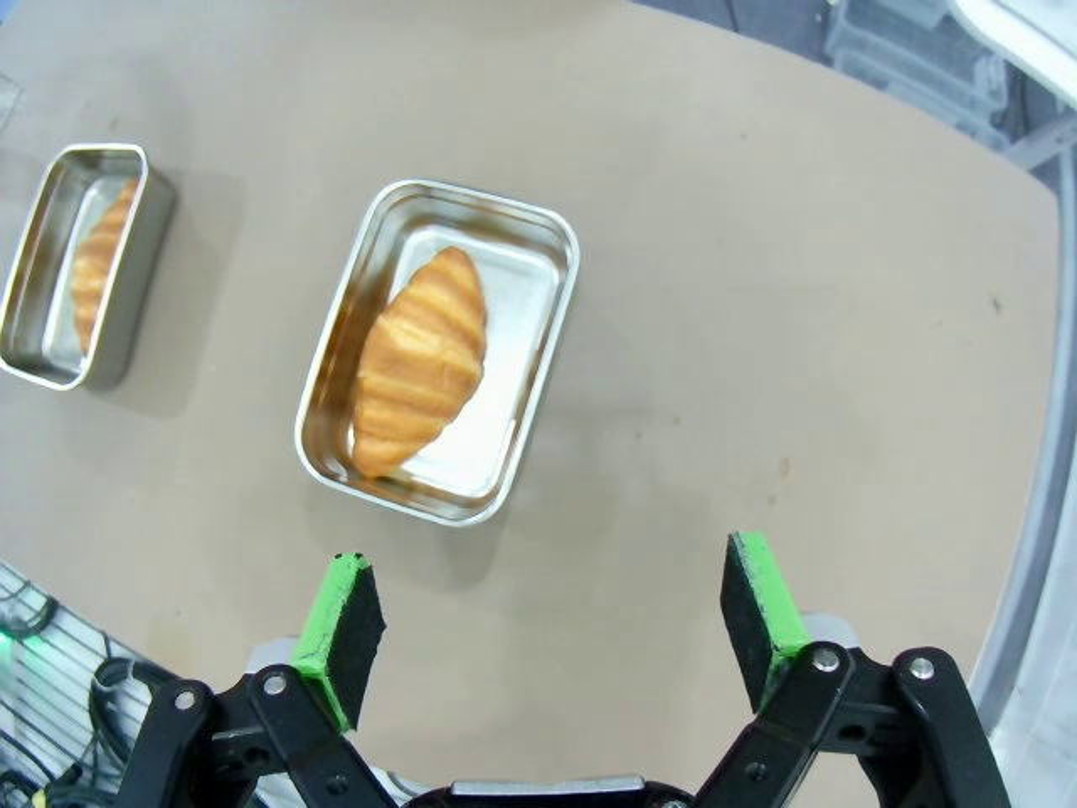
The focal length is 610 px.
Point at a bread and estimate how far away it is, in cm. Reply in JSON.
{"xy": [421, 362], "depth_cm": 33.7}
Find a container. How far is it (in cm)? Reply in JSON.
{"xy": [522, 244], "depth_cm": 38.2}
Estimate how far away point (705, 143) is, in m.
0.386
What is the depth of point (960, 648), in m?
0.365
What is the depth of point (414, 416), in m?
0.350
